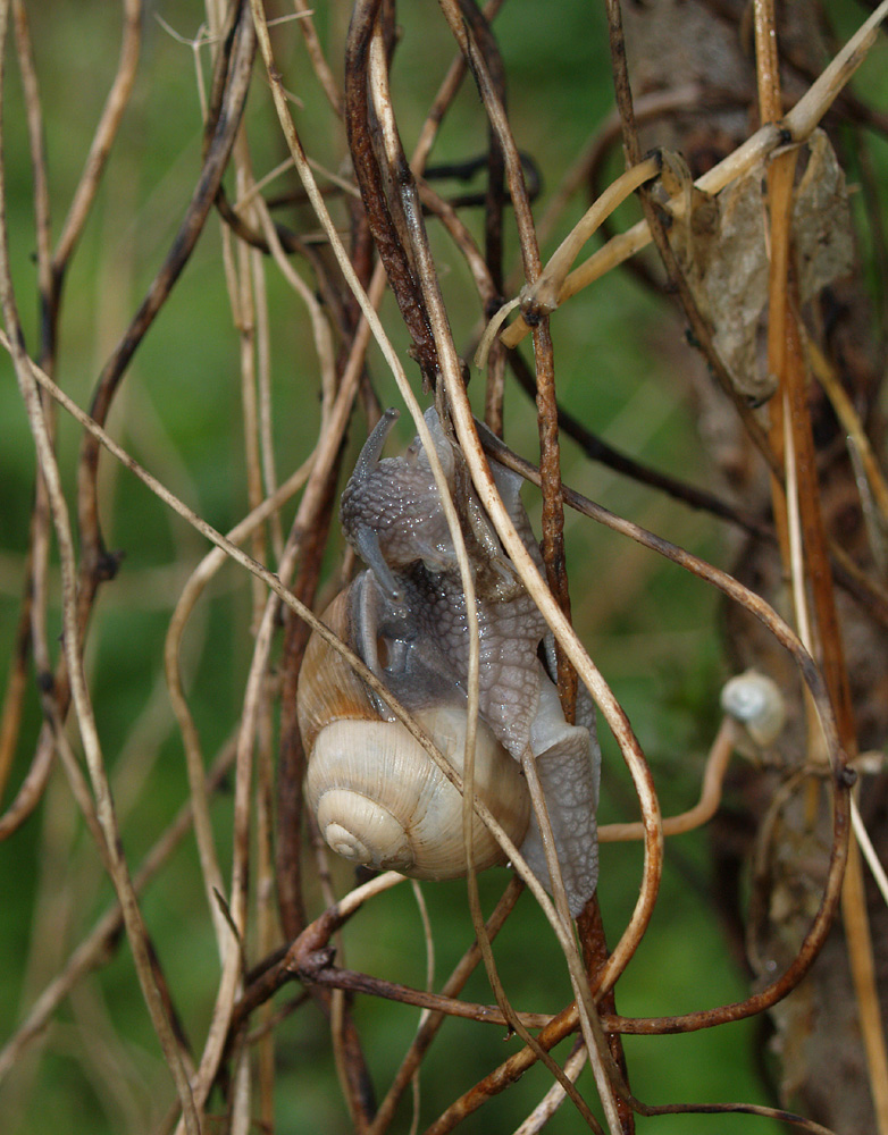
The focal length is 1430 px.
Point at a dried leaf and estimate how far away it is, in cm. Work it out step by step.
Location: (743, 255)
Edge pixels: (713, 342), (827, 140)
Apparent size = √((827 - 713)² + (342 - 140)²) = 232 px
Real size ≈ 3.1 cm
Distance = focal length × real size / apparent size = 1430 × 3.1 / 232 = 19.1 cm
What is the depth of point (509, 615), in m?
0.17
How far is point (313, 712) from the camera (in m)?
0.17
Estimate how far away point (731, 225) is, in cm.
18.6
